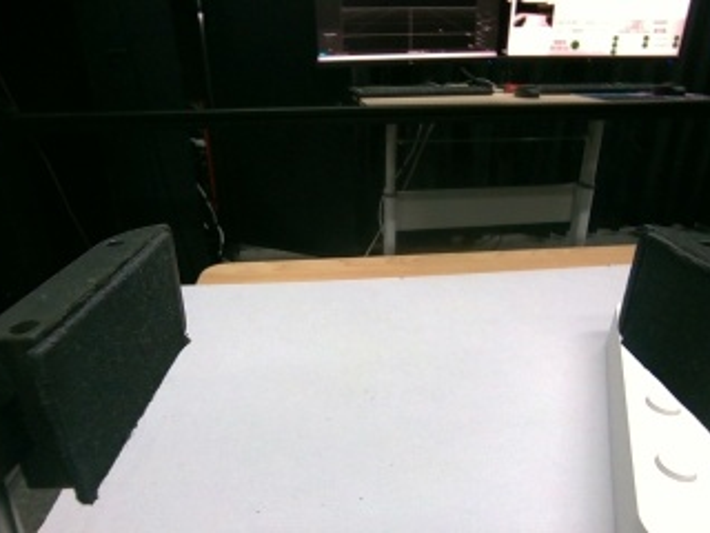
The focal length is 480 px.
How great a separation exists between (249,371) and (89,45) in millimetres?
1135

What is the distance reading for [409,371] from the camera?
313 mm

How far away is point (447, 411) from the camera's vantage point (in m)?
0.28

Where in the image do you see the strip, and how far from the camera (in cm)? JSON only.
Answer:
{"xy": [673, 456], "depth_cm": 19.8}

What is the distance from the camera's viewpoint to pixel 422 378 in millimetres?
306

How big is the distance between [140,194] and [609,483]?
1.43 m

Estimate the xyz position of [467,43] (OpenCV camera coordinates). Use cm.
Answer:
(38.4, -76.4, 163.6)

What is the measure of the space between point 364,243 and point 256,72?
842mm

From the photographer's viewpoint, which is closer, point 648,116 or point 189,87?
point 648,116

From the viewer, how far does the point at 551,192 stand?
1870mm

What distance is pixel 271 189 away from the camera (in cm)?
213.6

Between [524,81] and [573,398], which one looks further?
[524,81]

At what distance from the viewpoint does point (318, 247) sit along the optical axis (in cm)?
221.9

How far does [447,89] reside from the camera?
1.53 meters

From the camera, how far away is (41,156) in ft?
3.84

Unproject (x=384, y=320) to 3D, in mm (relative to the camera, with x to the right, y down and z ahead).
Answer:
(24, 43, 378)

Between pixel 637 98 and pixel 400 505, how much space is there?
1.44 meters

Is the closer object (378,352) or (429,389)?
(429,389)
